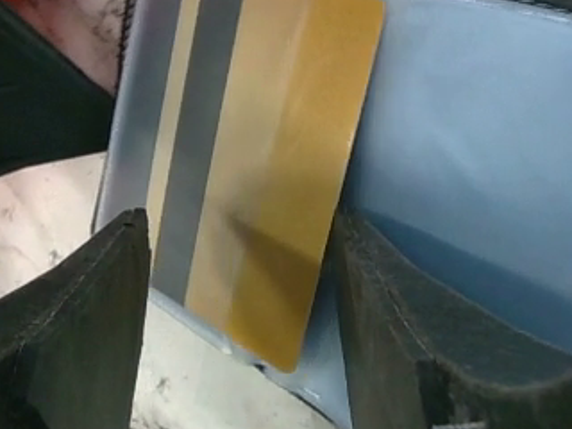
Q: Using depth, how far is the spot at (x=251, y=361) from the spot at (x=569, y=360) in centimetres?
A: 12
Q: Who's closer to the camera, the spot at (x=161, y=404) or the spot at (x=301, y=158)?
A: spot at (x=301, y=158)
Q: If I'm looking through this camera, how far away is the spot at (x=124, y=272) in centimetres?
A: 12
